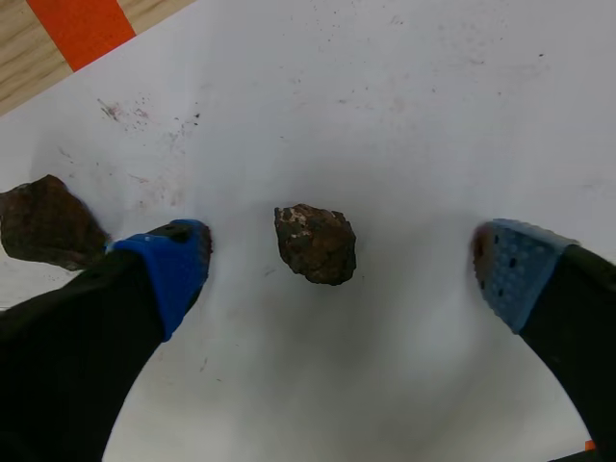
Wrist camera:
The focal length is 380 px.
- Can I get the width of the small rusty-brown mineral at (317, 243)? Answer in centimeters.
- 2.1 centimeters.
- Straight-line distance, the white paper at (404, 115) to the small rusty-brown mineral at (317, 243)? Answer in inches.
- 1.7 inches.
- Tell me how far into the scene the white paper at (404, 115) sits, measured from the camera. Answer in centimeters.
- 10.3 centimeters.
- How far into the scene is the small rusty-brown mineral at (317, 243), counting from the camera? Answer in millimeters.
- 98 millimeters.
